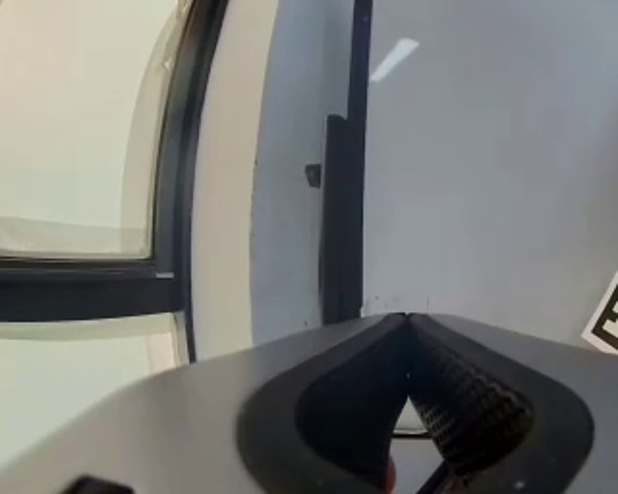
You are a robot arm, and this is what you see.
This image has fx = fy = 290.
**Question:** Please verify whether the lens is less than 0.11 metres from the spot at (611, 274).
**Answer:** no

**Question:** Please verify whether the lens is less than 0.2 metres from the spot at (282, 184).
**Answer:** no

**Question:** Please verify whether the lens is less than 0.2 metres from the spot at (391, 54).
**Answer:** no

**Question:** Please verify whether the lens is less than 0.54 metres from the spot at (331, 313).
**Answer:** yes

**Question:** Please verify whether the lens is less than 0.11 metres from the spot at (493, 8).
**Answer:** no

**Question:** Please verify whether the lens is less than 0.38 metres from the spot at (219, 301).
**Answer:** no

